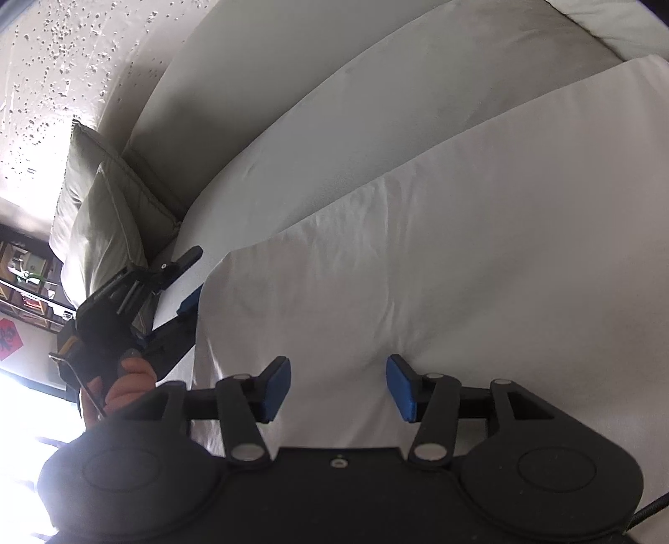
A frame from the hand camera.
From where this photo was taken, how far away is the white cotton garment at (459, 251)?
144 mm.
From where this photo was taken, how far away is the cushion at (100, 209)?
527 mm.
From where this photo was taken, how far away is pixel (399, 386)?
109 mm.
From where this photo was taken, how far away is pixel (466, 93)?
191 mm.
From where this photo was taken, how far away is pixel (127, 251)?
569 mm.
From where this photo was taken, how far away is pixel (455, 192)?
162 mm.
